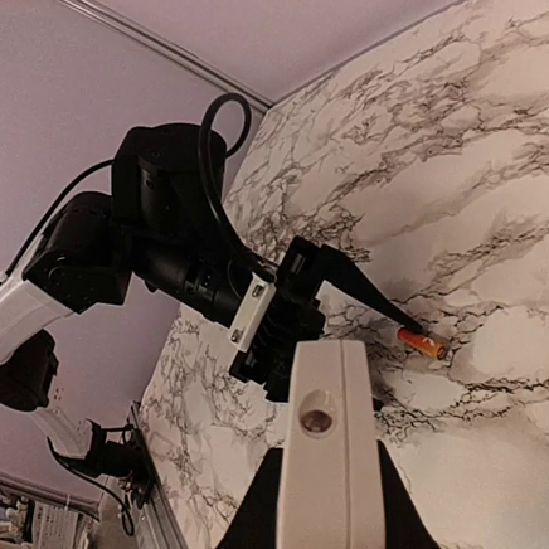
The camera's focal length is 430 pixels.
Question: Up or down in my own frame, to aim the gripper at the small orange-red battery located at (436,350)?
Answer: down

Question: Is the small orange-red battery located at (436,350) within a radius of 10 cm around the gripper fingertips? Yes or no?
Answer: no

